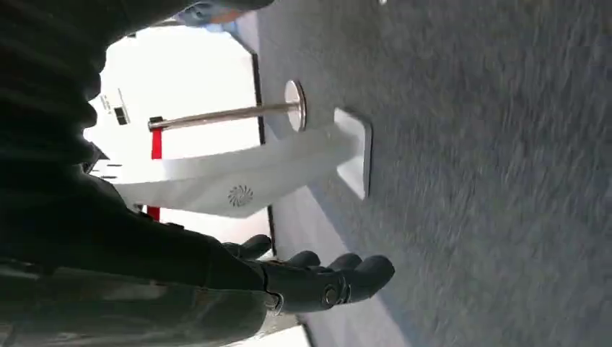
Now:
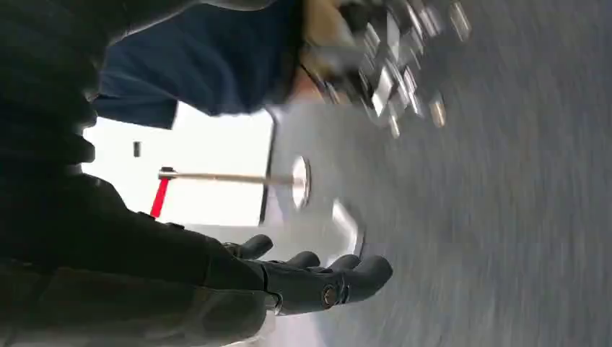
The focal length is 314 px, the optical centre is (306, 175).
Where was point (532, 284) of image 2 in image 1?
[563, 99]
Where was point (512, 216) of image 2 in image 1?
[533, 35]
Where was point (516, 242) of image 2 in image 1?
[540, 62]
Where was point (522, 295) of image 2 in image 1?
[552, 115]
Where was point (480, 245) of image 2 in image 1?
[499, 84]
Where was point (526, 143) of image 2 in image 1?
out of view
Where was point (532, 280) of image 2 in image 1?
[563, 94]
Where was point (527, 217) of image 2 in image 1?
[551, 29]
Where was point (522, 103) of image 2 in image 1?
out of view
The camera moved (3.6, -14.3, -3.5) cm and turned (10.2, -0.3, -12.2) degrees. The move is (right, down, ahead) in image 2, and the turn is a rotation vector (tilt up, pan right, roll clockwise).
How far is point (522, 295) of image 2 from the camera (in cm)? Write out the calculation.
In image 1: (552, 115)
Lens distortion: small
Without the rotation = (552, 115) rotated by (-10.2, 0.3, 12.2) degrees = (555, 224)
Shift in y = 224 - 295 = -71 px
Pixels from centre = 224 - 175 = 49 px
Depth = (focal length * move down - pixels from centre * move ahead) / shift = (314 * (-14.3) - 49 * (-3.5)) / (-71) = (-4490.2 - (-171.5)) / (-71) = -4318.7 / (-71) = 60.8 cm
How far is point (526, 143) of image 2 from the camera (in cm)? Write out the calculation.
In image 1: out of view, so can't triangulate
Depth ≈ 60.7 cm
